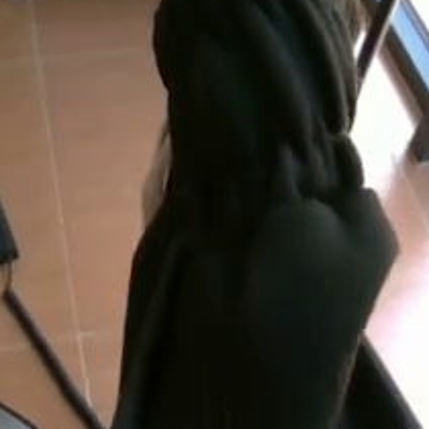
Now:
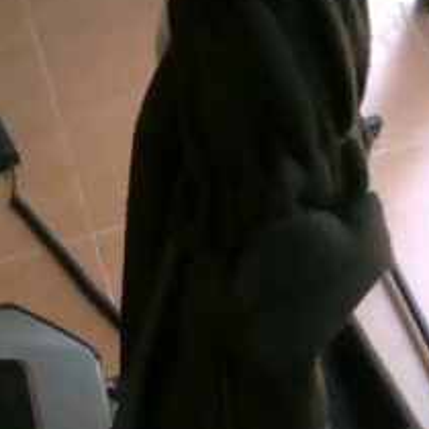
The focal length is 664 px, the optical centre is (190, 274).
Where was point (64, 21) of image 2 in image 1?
[79, 132]
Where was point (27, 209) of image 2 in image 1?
[18, 303]
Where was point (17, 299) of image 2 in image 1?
out of view
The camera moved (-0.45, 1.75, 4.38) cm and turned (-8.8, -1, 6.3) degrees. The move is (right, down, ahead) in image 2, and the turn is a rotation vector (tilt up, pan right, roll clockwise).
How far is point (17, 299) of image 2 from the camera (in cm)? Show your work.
Match in image 1: out of view, so can't triangulate
Depth ~ 123.9 cm
